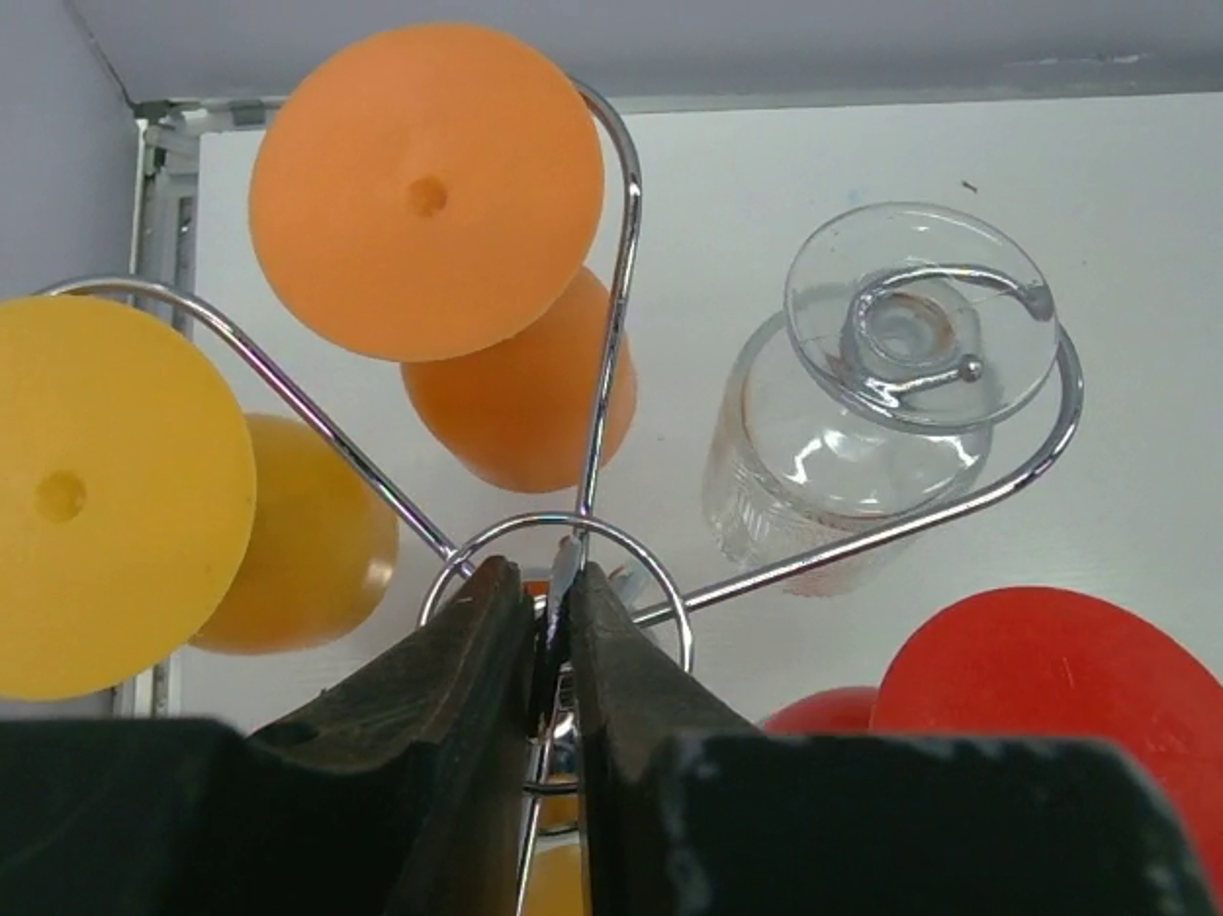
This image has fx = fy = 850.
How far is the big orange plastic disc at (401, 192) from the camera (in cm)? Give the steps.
Physical span ≈ 7.6 cm
Edges: (251, 192), (601, 192)
Span in the image = 601 - 251 = 350 px
Distance from the camera = focal length × physical span / span in the image = 850 × 7.6 / 350 = 18.5 cm
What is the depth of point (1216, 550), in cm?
52.8
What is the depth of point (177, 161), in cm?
58.1
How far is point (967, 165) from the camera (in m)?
0.60
